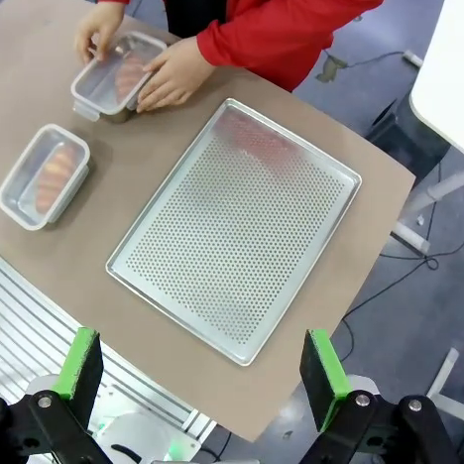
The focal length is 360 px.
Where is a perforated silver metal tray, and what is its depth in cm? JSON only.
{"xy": [220, 250], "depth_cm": 62.7}
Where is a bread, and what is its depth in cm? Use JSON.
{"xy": [59, 167], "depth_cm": 63.4}
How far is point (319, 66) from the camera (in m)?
1.665
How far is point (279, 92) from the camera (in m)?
0.676
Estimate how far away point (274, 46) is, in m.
0.526
